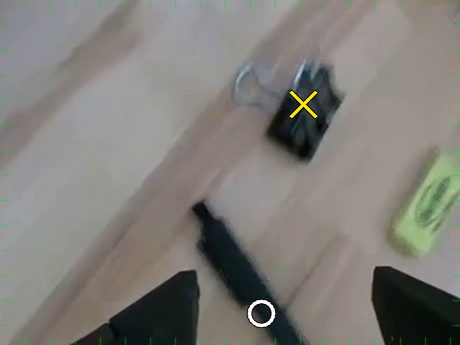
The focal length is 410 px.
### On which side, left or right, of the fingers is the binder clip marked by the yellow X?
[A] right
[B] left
[A]

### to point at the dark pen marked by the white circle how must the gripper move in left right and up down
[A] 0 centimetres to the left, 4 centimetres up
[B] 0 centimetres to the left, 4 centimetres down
[B]

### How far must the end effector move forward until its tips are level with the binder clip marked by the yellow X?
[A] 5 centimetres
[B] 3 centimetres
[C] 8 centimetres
[C]

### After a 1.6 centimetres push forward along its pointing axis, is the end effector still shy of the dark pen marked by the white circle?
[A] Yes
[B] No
[A]

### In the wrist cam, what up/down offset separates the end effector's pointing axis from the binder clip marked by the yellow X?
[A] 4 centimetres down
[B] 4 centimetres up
[B]

